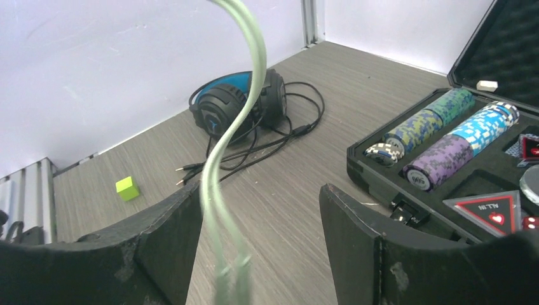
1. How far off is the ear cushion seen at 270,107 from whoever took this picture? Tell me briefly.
About 0.448m.
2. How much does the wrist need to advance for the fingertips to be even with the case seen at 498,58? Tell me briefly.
Still 0.265m.
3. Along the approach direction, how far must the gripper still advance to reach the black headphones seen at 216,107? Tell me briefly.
0.252m in the pointing direction.
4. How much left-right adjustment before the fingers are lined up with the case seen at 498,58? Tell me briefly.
Roughly 0.329m to the right for the case seen at 498,58.
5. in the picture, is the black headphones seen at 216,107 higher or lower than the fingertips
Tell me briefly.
In the picture, the black headphones seen at 216,107 appears higher than the fingertips.
